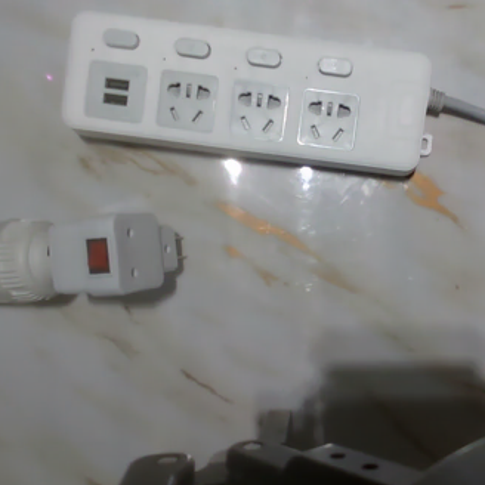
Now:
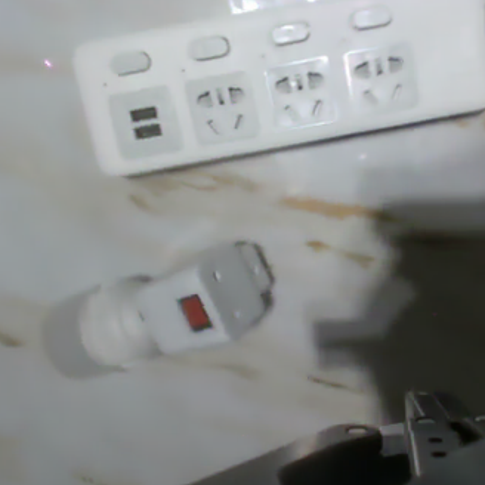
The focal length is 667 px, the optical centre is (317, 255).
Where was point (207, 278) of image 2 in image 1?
[120, 231]
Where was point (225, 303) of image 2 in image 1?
[128, 259]
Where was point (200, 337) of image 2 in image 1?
[95, 281]
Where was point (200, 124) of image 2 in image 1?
[163, 108]
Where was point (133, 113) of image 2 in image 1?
[108, 80]
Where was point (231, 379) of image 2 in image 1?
[113, 352]
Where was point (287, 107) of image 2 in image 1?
[243, 117]
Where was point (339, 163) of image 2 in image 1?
[274, 185]
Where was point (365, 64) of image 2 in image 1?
[319, 103]
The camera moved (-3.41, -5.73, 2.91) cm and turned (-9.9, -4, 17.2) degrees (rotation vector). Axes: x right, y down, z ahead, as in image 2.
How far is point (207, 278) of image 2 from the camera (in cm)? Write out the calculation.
Same point in image 1: (120, 231)
Lens distortion: small
Without the rotation = (120, 231) rotated by (9.9, 4, -17.2) degrees = (151, 170)
Shift in y = 170 - 278 = -108 px
Pixels from centre = 170 - 255 = -85 px
Depth = (focal length * move down - pixels from centre * move ahead) / shift = (667 * (-5.73) - (-85) * 2.91) / (-108) = (-3821.91 - (-247.35)) / (-108) = -3574.56 / (-108) = 33.1 cm
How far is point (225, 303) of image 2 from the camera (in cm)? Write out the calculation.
Same point in image 1: (128, 259)
Lens distortion: small
Without the rotation = (128, 259) rotated by (9.9, 4, -17.2) degrees = (168, 194)
Shift in y = 194 - 303 = -109 px
Pixels from centre = 194 - 255 = -61 px
Depth = (focal length * move down - pixels from centre * move ahead) / shift = (667 * (-5.73) - (-61) * 2.91) / (-109) = (-3821.91 - (-177.51)) / (-109) = -3644.4 / (-109) = 33.4 cm
